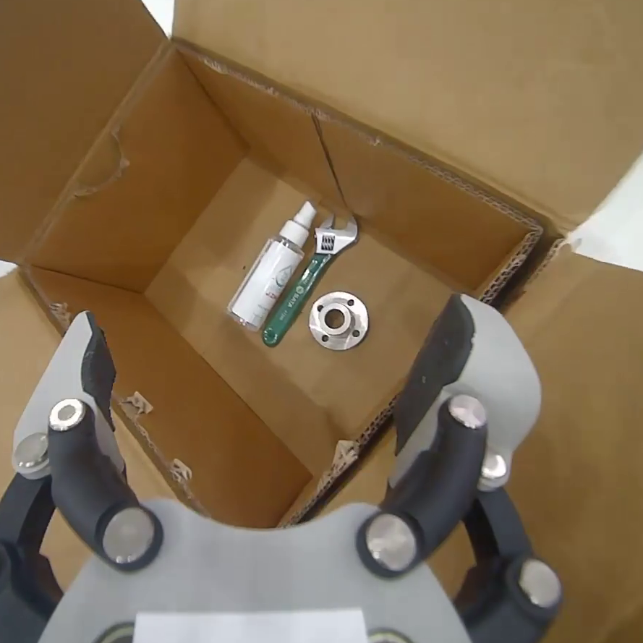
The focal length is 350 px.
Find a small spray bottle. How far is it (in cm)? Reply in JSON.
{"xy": [272, 270], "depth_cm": 33.9}
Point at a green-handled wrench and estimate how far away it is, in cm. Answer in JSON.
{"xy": [330, 241], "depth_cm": 34.7}
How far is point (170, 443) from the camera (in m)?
0.23
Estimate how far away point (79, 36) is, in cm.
22.4
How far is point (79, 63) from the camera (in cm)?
23.4
